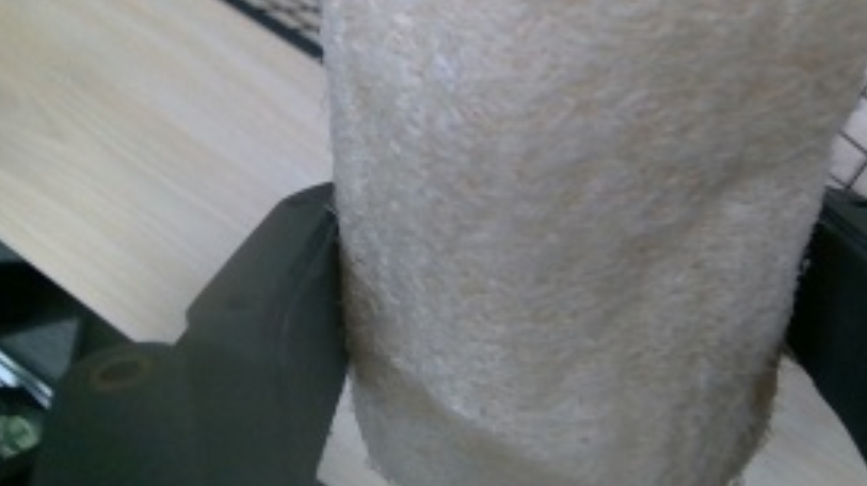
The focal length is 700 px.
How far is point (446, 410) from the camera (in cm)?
7.6
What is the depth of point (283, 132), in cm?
28.4
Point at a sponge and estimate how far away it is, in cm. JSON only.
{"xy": [583, 171], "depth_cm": 5.9}
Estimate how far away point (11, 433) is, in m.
1.343
